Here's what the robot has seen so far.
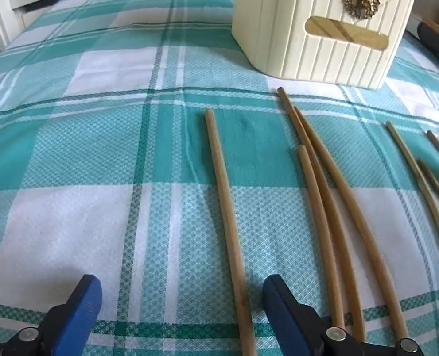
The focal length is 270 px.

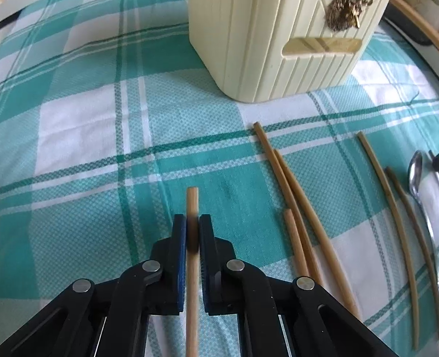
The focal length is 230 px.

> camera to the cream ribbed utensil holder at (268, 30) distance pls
11.6 centimeters
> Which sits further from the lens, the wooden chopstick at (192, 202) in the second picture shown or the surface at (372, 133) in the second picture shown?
the surface at (372, 133) in the second picture shown
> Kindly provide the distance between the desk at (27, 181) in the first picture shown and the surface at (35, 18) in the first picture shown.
66.9 centimeters
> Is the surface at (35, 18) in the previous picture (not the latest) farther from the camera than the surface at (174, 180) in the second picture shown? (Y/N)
Y
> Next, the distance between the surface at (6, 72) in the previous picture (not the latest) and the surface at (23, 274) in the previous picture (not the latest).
27.0 centimeters
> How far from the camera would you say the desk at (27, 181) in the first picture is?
14.3 centimeters
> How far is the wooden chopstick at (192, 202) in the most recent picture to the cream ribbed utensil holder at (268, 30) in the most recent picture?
11.7 centimeters
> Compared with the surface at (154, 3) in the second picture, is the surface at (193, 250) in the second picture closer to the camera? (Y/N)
Y
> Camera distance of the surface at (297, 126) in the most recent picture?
17.8 centimeters
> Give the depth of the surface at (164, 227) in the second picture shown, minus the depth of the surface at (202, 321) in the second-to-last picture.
3.1 centimeters
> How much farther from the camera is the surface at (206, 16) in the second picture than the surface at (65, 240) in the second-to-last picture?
2.4 centimeters
